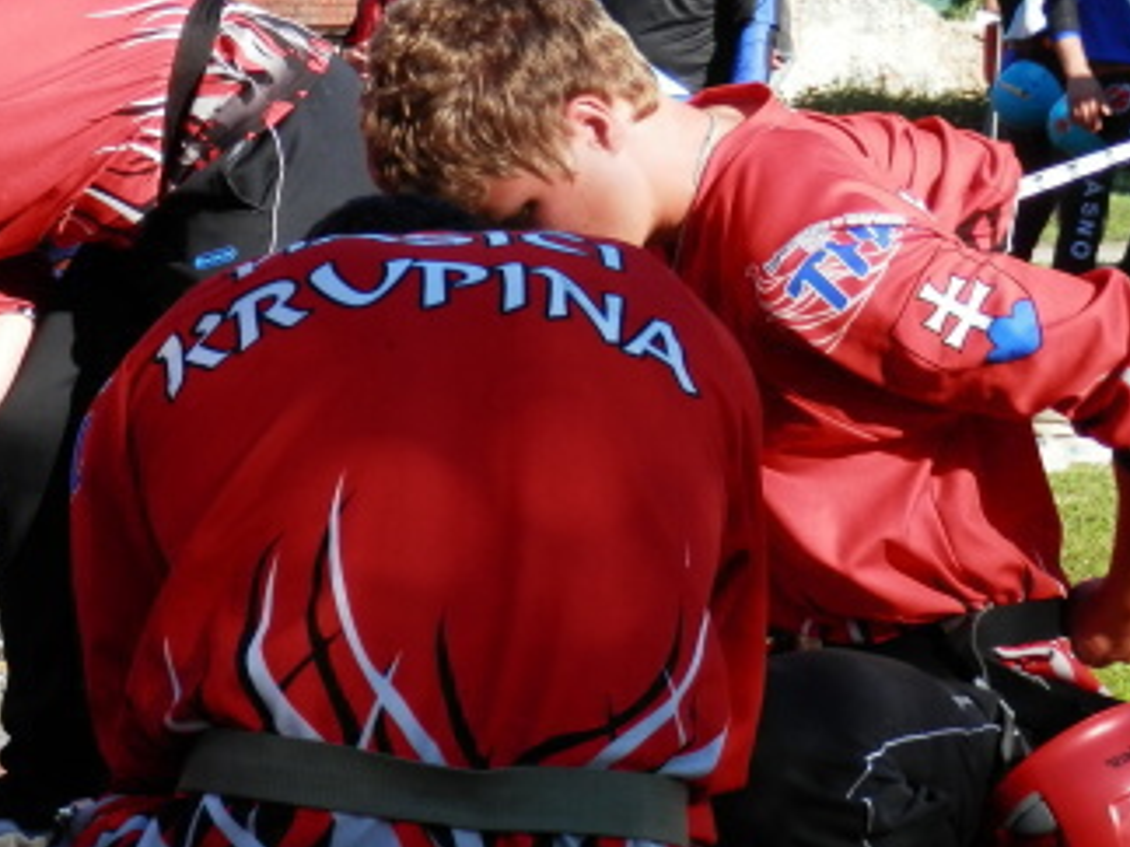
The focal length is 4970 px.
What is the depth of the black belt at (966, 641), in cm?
450.0
